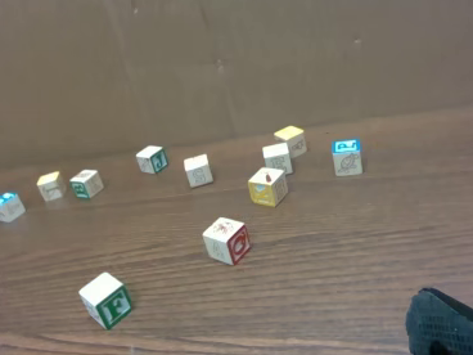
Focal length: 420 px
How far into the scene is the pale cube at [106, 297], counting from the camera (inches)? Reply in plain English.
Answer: From where the picture was taken, the pale cube at [106, 297] is about 13.7 in away.
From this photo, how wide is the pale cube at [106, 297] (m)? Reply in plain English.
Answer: The real-world width of the pale cube at [106, 297] is close to 0.035 m.
